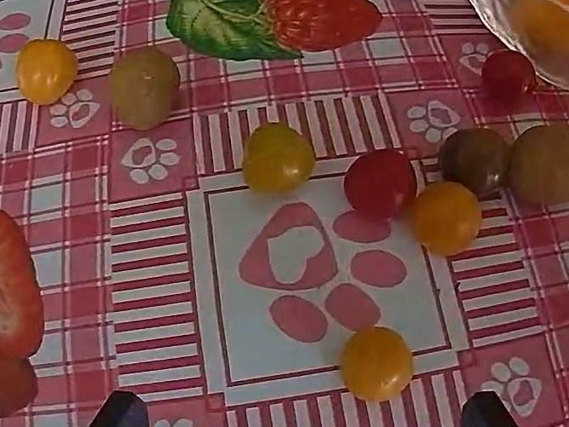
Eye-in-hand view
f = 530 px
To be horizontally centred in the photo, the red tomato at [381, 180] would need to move left.
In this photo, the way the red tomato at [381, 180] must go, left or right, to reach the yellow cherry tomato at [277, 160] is left.
